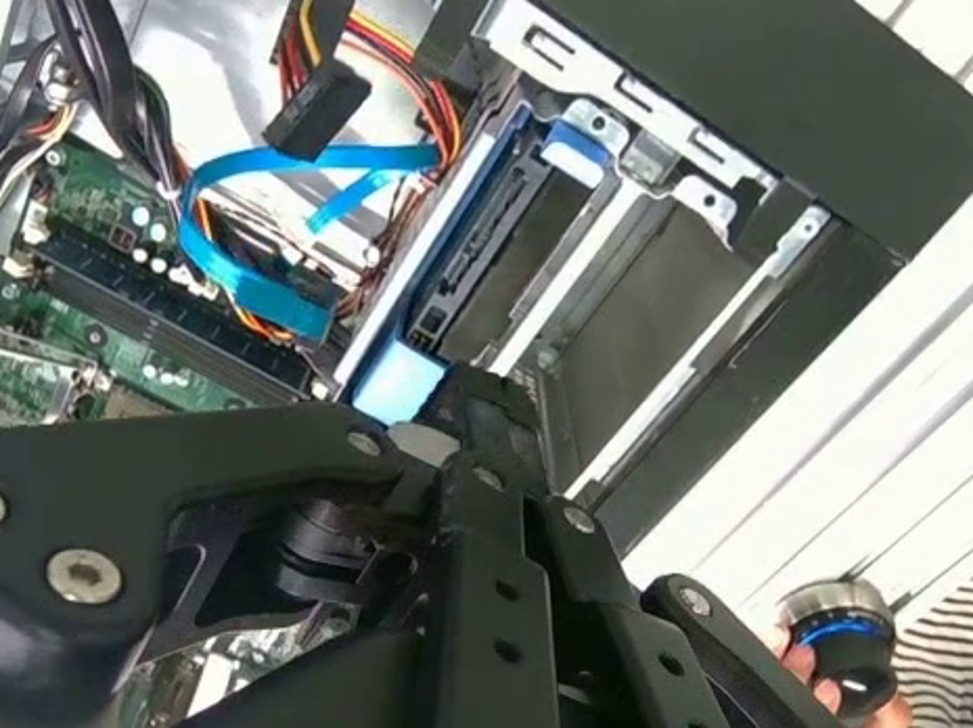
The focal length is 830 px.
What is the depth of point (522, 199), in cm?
22.3
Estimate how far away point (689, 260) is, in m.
0.302
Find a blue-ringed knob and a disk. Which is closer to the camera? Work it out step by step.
Blue-ringed knob: pixel (842, 645), depth ≈ 45.9 cm
Disk: pixel (461, 260), depth ≈ 23.5 cm
Comparison: 23.5 < 45.9
Closer to the camera: disk
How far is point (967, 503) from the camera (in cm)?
44.5
